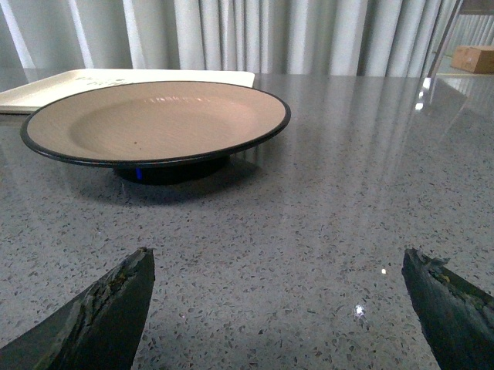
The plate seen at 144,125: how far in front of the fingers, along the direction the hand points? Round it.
About 24 centimetres.

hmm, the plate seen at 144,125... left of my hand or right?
That's left.

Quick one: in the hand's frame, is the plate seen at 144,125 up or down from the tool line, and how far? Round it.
It's 3 centimetres down in the gripper's frame.

